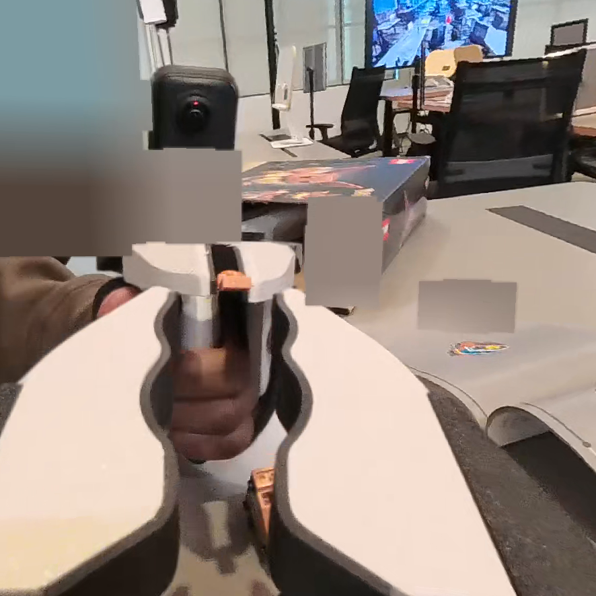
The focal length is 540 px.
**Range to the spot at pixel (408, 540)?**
0.070 meters

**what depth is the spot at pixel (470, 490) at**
0.079 meters

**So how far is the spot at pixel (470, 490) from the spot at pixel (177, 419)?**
0.187 meters

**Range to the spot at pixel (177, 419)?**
0.245 meters

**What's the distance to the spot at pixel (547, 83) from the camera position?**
2.216 meters

